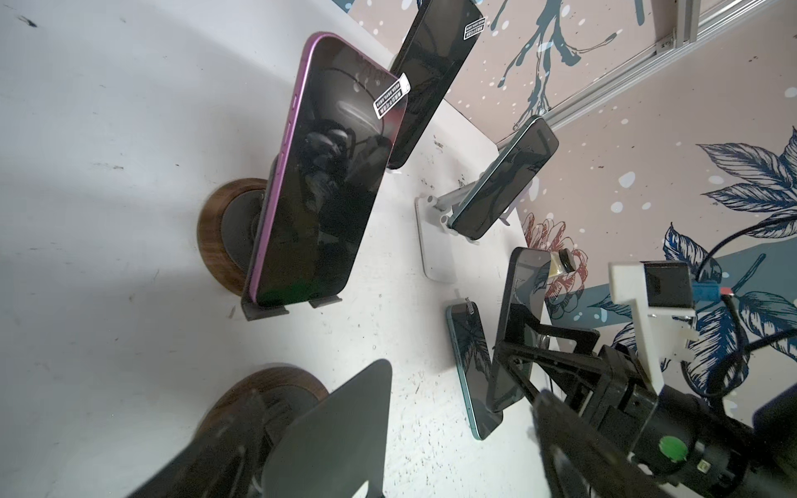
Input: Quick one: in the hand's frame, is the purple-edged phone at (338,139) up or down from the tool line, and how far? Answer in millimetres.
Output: 66 up
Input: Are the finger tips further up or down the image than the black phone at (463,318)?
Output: down
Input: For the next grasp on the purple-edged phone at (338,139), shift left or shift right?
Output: left
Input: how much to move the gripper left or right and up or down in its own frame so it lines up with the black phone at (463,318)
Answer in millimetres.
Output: 89 right, then 163 down
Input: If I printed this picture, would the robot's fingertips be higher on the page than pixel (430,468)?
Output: yes
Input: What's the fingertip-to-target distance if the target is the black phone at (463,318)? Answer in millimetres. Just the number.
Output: 293
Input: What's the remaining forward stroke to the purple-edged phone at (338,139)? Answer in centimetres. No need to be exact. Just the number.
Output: 10
